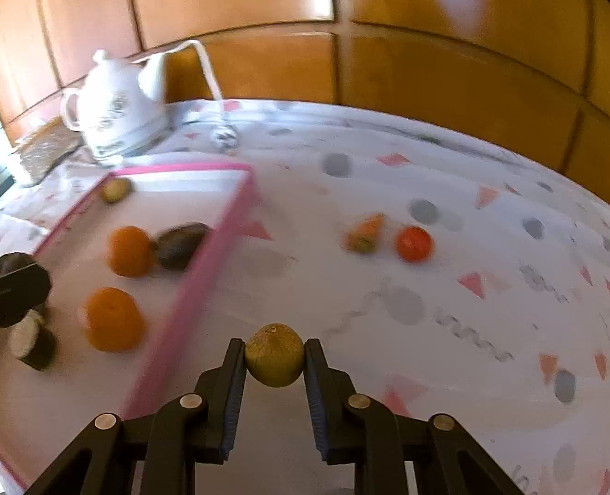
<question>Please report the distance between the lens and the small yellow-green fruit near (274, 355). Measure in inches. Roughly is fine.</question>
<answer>Somewhere near 4 in.</answer>
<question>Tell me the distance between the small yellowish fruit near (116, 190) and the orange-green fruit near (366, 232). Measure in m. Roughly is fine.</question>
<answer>Best guess: 0.27 m.</answer>
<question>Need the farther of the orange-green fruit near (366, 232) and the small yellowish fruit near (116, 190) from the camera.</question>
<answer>The small yellowish fruit, by depth.</answer>
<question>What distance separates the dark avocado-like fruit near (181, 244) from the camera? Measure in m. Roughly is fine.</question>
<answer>Depth: 0.18 m.</answer>
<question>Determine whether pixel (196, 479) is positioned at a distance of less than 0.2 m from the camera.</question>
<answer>yep</answer>
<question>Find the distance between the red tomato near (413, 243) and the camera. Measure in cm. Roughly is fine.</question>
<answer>That's 21 cm.</answer>
